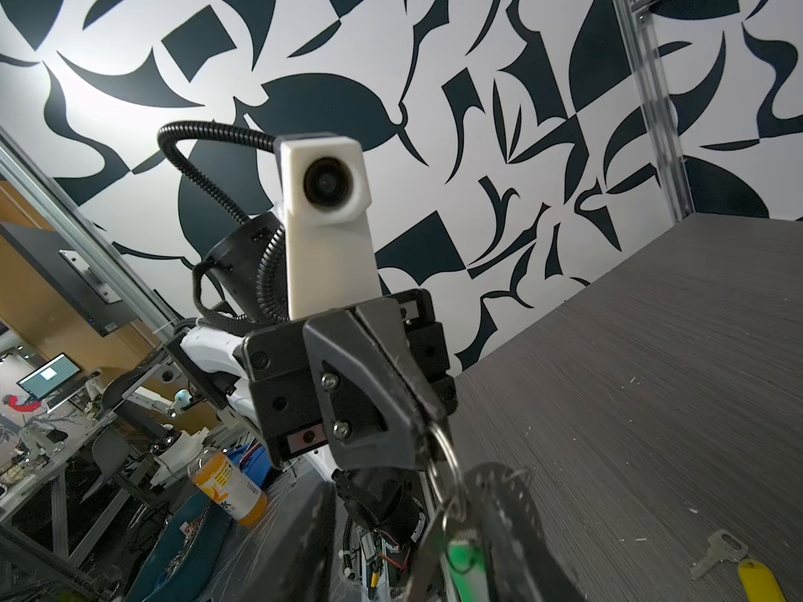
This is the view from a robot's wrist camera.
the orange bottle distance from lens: 25.7 inches
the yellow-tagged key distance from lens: 10.9 inches
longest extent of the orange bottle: 6.8 inches
